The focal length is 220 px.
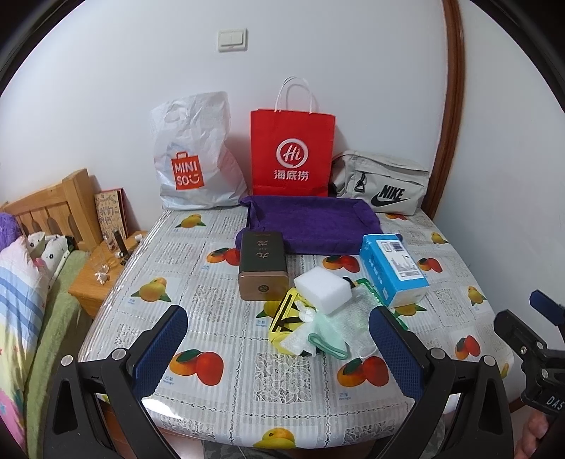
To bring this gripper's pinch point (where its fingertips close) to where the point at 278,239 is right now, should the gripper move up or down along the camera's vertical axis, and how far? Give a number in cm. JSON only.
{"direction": "up", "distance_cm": 4.6}

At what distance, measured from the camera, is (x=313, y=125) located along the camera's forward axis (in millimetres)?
510

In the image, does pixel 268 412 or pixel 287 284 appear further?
pixel 287 284

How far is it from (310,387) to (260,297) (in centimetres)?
17.4

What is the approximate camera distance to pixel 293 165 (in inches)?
22.83

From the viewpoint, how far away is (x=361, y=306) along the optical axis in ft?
1.022

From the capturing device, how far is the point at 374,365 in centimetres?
27.3

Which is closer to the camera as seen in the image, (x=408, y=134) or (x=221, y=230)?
(x=221, y=230)

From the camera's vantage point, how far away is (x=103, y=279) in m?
0.564

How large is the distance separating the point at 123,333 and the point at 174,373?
0.124 m

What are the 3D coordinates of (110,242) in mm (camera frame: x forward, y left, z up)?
(667, 663, 11)

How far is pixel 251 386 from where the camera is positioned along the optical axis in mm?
250

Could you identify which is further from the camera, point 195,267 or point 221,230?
point 221,230

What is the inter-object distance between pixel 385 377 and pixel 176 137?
25.44 inches

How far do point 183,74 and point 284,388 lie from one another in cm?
83.5

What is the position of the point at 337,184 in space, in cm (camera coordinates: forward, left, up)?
(63.7, -18.1, 18.8)

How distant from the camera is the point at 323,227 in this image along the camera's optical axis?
0.549 meters

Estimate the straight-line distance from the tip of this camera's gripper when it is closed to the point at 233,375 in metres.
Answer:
0.207

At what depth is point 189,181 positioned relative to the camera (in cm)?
51.3

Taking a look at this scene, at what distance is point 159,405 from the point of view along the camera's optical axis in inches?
8.04

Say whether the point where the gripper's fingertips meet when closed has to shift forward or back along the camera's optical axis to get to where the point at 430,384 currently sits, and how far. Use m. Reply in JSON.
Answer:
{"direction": "back", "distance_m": 0.082}

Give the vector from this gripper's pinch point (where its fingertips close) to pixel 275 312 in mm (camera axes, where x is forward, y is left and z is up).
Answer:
(222, 6, -78)

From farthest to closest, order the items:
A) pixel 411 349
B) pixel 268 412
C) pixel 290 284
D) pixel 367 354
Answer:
pixel 290 284
pixel 367 354
pixel 268 412
pixel 411 349

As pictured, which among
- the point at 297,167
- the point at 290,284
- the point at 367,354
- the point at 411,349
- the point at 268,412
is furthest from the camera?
the point at 297,167

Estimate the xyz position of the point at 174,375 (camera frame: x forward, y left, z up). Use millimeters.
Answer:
(246, 151, -188)

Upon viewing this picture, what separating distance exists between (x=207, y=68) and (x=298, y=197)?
51.6cm

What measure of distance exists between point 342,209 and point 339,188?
7.6 centimetres
